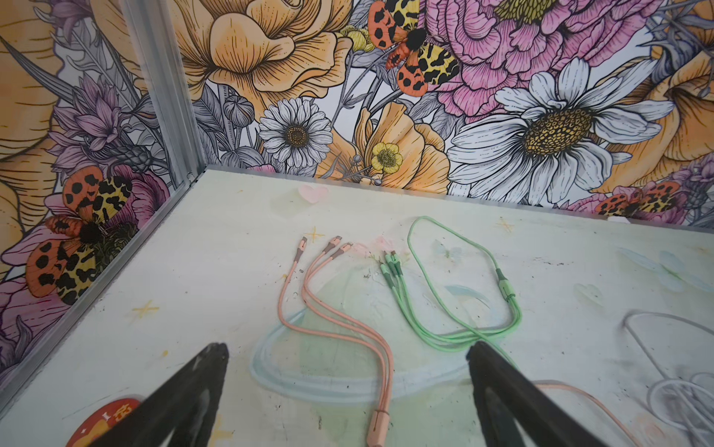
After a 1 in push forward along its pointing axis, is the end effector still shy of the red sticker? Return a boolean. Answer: True
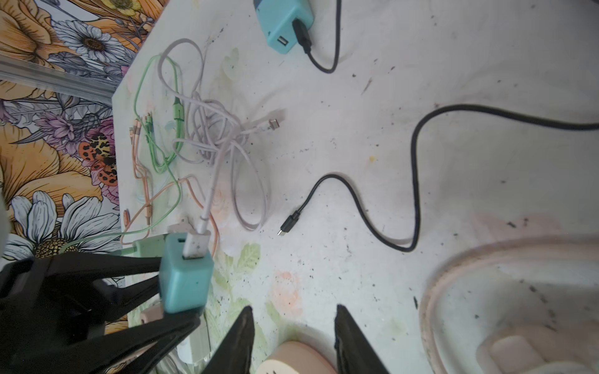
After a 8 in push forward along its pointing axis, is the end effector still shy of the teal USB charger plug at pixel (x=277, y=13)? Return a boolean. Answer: False
